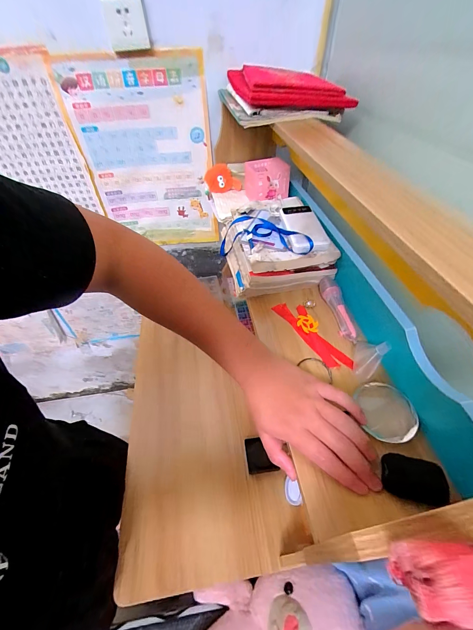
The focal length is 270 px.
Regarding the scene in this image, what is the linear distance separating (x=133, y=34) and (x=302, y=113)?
395 mm

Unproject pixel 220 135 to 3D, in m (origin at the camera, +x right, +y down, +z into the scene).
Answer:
(-0.045, -0.512, 0.775)

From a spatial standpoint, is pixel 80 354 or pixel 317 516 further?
pixel 80 354

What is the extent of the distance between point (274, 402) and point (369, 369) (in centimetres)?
15.1

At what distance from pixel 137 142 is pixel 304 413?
784 mm

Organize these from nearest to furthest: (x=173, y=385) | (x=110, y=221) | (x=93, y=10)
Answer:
(x=110, y=221), (x=93, y=10), (x=173, y=385)

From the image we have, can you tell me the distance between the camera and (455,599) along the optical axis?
0.357 ft

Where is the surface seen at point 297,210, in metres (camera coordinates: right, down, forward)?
(0.125, -0.215, 0.559)

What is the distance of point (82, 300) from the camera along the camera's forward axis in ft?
3.462

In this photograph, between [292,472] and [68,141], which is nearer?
[292,472]

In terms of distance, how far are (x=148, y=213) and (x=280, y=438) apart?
792 millimetres

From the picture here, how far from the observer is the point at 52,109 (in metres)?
0.641

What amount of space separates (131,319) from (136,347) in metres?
0.211

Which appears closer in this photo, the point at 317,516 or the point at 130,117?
the point at 317,516

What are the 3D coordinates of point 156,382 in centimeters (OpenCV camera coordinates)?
(-29.4, 24.8, 99.8)

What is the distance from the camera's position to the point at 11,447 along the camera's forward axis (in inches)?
9.70

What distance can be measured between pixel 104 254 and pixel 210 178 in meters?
0.467

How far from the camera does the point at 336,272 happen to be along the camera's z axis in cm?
50.7

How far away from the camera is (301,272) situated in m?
0.496

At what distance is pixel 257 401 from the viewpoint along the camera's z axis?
1.168 ft

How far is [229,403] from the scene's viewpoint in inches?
34.60

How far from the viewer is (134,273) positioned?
0.362m

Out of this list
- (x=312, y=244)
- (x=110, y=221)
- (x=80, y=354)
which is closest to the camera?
(x=110, y=221)
